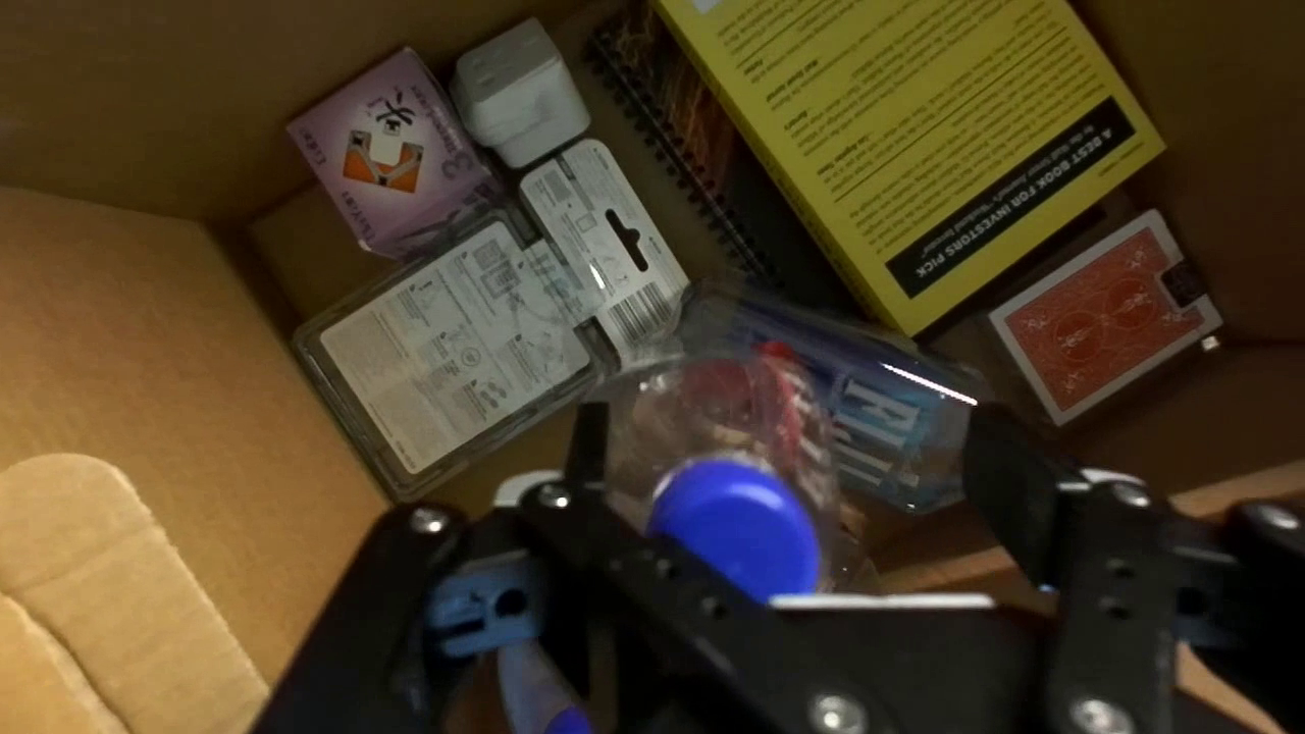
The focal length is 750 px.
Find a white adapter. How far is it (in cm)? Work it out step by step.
Location: (521, 92)
Edges: (487, 42), (548, 155)
Span in the image = sqrt((548 - 487)^2 + (155 - 42)^2) = 128 px
True span: about 5.7 cm
Depth = focal length * true span / span in the image = 750 * 5.7 / 128 = 33.4 cm
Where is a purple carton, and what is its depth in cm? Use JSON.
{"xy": [392, 153], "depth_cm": 31.0}
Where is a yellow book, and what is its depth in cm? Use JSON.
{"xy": [908, 132], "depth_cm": 32.9}
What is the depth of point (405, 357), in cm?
35.6
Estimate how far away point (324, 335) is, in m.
0.355
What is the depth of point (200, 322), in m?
0.299
